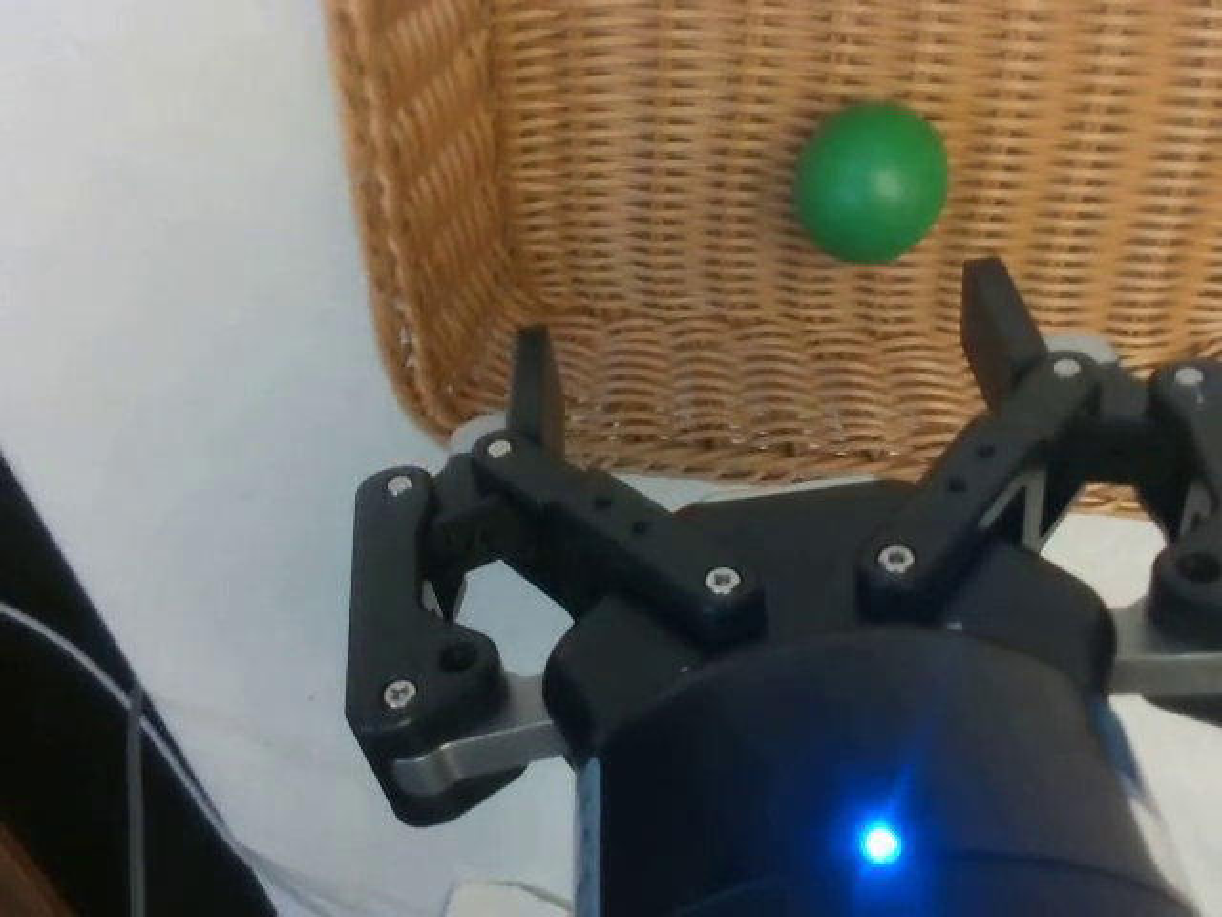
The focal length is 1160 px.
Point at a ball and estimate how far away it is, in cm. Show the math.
Pixel: (871, 180)
Opposite edges: (818, 129), (924, 236)
Apparent span = √((924 - 818)² + (236 - 129)²) = 151 px
Physical span ≈ 4.3 cm
Depth = focal length · physical span / apparent span = 1160 · 4.3 / 151 = 33.0 cm
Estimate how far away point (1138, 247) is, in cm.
36.2
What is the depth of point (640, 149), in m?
0.362
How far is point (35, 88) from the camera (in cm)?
39.0
